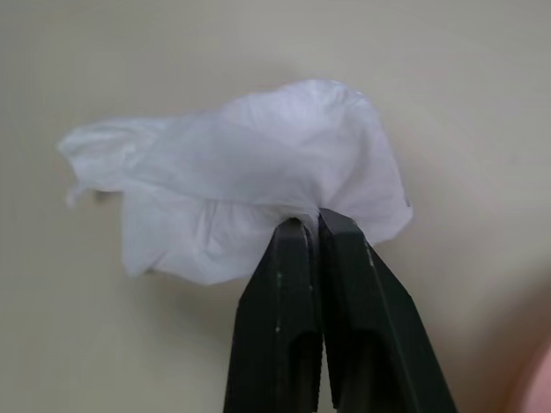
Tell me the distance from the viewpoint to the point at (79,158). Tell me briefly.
The point at (79,158) lies at roughly 0.120 meters from the camera.
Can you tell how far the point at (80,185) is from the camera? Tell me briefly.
From the lens, the point at (80,185) is about 0.117 meters away.
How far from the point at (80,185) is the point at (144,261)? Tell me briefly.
As the crow flies, the point at (144,261) to the point at (80,185) is 0.036 meters.
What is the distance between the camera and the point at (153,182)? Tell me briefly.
From the viewpoint of this photo, the point at (153,182) is 0.112 meters away.
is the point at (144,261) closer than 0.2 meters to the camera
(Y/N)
Y
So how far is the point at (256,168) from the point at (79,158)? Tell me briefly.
The distance from the point at (256,168) to the point at (79,158) is 0.064 meters.
